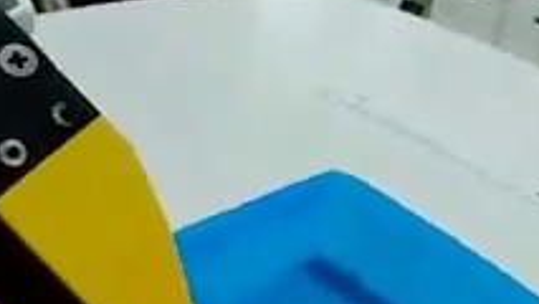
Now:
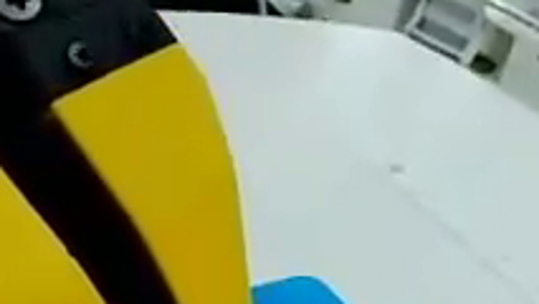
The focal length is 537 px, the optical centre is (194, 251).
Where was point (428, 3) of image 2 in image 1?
out of view
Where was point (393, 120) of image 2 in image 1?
[347, 61]
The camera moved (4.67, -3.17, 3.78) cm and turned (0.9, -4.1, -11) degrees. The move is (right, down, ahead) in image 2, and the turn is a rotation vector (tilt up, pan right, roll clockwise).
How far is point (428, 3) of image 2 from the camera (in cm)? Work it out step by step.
Same point in image 1: out of view, so can't triangulate
Estimated depth ≈ 233.9 cm
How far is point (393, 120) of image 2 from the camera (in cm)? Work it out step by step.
Same point in image 1: (347, 61)
Lens distortion: too large to triangulate
Estimated depth ≈ 54.8 cm
